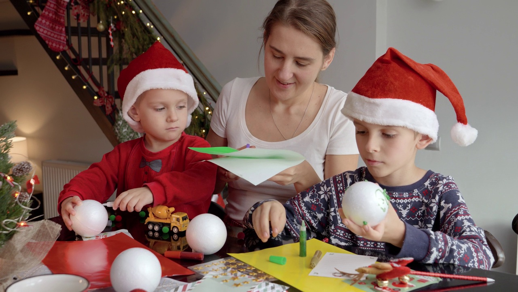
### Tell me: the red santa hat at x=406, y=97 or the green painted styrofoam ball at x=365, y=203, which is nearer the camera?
the green painted styrofoam ball

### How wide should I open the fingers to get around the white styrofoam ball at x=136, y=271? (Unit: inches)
around 3.8 in

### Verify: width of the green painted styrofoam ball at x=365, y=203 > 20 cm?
no

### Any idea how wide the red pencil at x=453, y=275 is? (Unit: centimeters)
around 0.6 cm

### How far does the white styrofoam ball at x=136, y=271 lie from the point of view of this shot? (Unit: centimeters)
around 131.1 cm

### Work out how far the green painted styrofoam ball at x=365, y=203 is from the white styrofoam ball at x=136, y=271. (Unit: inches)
around 17.9 in

